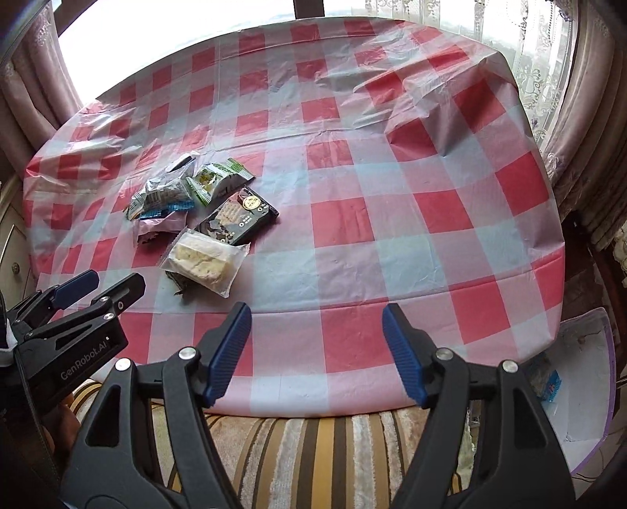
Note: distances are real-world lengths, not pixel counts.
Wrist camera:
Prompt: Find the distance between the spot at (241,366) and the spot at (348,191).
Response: Roughly 8.0in in a straight line.

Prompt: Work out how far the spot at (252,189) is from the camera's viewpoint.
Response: The depth is 10.8in.

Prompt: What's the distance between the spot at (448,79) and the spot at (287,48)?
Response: roughly 12.9in

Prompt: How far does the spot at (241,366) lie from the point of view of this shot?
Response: It's about 6.6in away.

